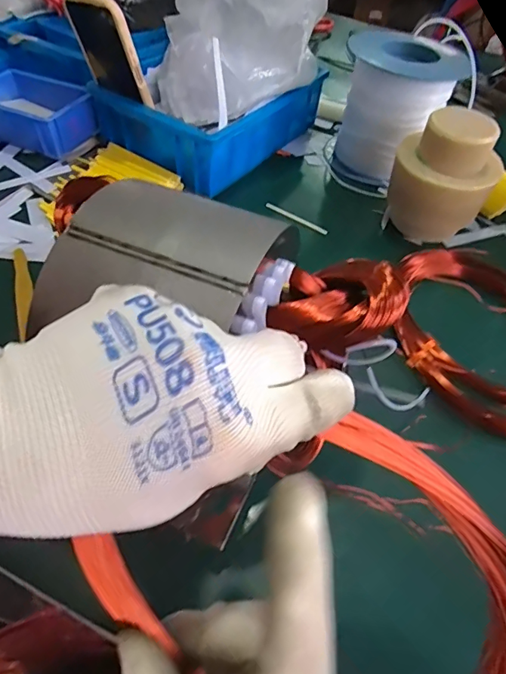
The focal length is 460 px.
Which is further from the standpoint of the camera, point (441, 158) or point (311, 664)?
point (441, 158)

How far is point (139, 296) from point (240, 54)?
487 mm

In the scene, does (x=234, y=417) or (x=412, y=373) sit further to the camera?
(x=412, y=373)

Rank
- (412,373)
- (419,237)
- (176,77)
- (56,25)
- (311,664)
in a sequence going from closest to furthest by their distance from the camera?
(311,664) < (412,373) < (419,237) < (176,77) < (56,25)

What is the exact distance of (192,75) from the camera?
1.897 feet

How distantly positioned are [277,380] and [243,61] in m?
0.499

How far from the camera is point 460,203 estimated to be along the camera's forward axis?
499 mm

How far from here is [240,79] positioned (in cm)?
53.5

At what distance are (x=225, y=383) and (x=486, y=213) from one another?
1.797ft

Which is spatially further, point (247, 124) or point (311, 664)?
point (247, 124)

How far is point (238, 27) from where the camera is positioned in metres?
0.511

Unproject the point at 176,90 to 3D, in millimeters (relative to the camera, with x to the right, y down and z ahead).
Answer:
(-99, -318, 591)

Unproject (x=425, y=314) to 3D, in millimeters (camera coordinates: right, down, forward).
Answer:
(183, -24, 485)

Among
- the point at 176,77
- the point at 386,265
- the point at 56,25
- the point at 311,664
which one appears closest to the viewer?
the point at 311,664

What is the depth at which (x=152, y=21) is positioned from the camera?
66.2 centimetres

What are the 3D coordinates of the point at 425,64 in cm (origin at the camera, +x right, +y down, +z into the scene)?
(20.7, -32.7, 55.0)

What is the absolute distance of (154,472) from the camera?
12.8 centimetres

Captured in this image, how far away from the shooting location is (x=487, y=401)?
0.415 m

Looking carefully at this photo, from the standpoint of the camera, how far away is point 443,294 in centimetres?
48.4

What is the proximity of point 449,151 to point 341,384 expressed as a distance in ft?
1.302

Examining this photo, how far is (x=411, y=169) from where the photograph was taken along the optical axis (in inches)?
19.32

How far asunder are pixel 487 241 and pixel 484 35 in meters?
1.073

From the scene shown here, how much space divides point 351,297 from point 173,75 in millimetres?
485
